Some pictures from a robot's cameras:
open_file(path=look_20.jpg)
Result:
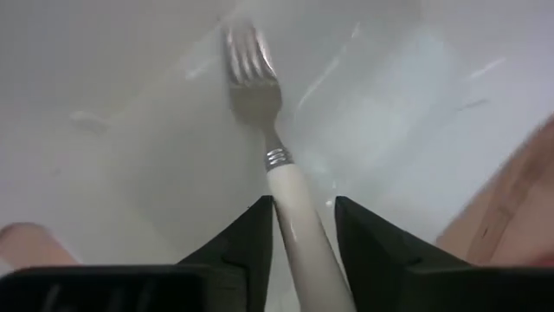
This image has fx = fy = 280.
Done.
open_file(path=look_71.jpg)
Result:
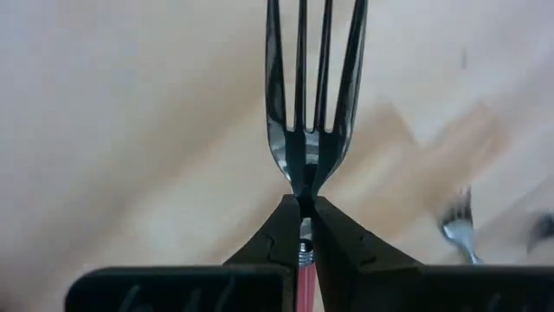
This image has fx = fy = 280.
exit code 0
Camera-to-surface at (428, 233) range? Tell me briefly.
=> Estimated at 201 millimeters.
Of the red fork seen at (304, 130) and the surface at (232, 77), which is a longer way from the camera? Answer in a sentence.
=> That would be the surface at (232, 77).
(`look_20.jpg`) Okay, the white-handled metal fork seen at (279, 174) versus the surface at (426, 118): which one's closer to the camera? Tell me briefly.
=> Closer: the white-handled metal fork seen at (279, 174)
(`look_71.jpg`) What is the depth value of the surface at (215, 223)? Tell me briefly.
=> Looks like 182 millimeters.
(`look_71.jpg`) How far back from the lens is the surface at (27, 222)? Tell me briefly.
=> About 169 millimeters from the camera.
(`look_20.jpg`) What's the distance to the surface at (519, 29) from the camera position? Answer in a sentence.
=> It's 162 millimeters away.
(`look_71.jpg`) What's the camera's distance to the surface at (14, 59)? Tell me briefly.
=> 144 millimeters from the camera.
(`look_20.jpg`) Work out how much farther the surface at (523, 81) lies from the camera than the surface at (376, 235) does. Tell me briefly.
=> 88 millimeters behind.
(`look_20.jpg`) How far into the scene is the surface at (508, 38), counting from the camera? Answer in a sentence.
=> It's 161 millimeters away.
